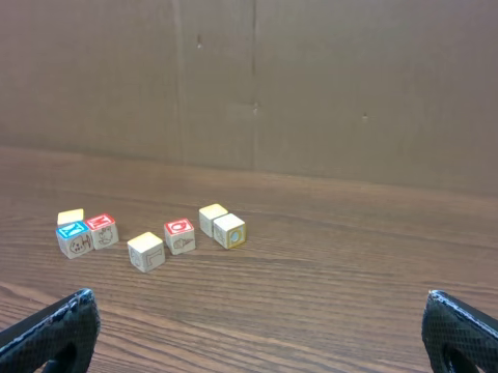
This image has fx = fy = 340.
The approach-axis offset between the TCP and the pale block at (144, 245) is 24.9 cm.
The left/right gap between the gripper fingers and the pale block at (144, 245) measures 13.2 cm left.
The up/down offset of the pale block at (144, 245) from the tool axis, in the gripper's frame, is 15.2 cm down.
